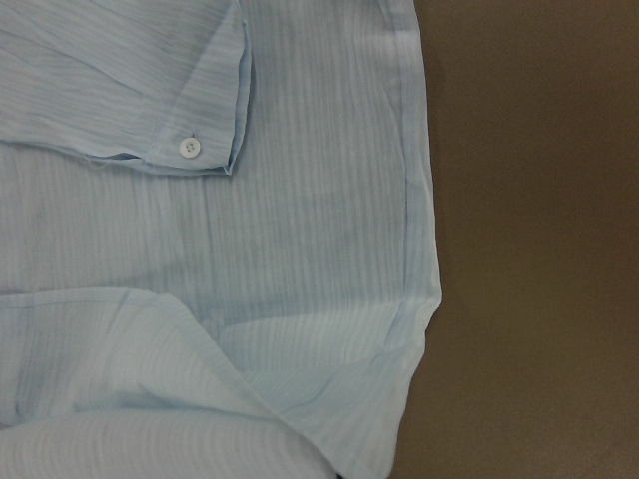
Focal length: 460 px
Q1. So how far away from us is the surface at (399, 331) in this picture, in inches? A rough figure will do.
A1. 10

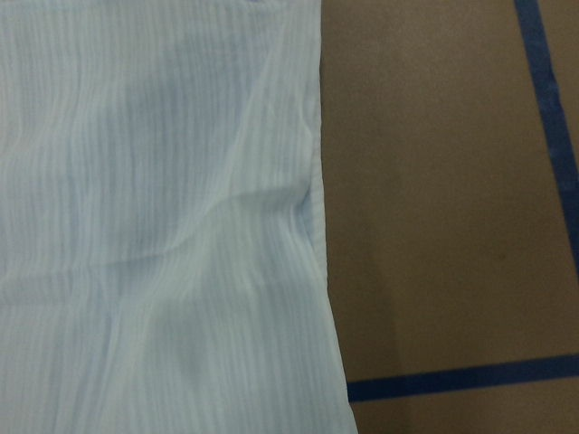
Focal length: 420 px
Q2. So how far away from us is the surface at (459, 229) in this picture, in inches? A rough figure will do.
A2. 8

